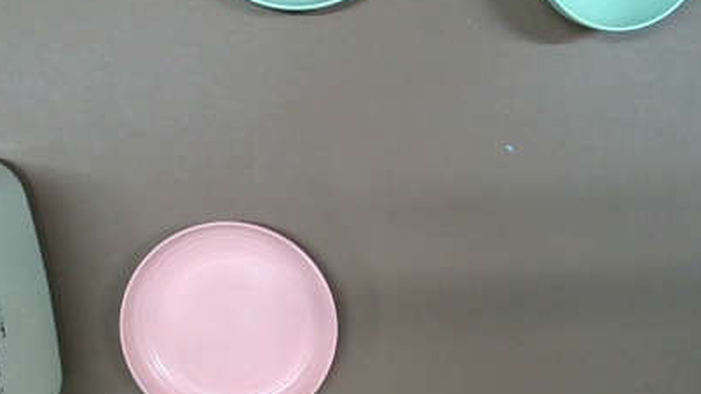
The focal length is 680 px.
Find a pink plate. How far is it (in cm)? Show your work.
Position in the image: (229, 326)
Endpoints: (119, 327), (337, 327)
Size in the image = 337 - 119 = 218 px
Actual size ≈ 20.2 cm
Distance from the camera = focal length * actual size / size in the image = 680 * 20.2 / 218 = 63.0 cm
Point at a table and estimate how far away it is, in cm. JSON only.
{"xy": [499, 229], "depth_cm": 62.2}
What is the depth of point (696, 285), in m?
0.623
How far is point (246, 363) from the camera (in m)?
0.640
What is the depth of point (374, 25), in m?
0.601
